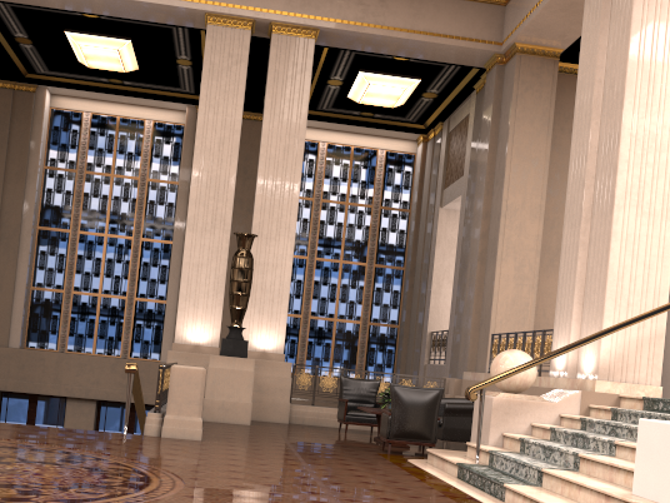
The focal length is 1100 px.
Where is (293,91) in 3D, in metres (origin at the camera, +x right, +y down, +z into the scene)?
(-0.67, -2.54, 18.00)

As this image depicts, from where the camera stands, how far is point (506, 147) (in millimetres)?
17619

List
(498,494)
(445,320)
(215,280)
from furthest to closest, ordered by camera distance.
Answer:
1. (445,320)
2. (215,280)
3. (498,494)

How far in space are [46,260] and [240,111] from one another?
8.62 metres

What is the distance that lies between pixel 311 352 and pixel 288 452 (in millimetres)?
13293

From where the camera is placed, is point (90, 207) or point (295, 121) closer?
point (295, 121)

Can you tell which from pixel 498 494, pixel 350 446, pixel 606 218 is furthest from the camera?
pixel 350 446

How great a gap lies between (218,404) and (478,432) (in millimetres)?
5990

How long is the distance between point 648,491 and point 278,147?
38.4 feet

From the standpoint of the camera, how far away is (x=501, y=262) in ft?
57.0

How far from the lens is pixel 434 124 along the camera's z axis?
78.8 feet

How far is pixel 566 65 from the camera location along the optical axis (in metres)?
18.5

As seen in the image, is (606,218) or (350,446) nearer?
(606,218)

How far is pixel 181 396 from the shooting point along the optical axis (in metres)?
12.2

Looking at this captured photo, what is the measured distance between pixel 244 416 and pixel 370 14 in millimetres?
6831

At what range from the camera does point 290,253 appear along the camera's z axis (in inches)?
699

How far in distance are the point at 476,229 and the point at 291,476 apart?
9.81 metres

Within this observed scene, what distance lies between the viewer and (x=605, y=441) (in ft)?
29.9

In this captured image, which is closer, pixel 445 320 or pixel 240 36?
pixel 240 36

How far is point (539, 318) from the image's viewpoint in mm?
18076

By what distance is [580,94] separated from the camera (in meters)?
13.4

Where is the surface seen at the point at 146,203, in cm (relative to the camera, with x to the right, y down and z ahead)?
(-420, -105, 2492)

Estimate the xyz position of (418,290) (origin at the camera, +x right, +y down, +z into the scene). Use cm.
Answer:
(182, 87, 2406)
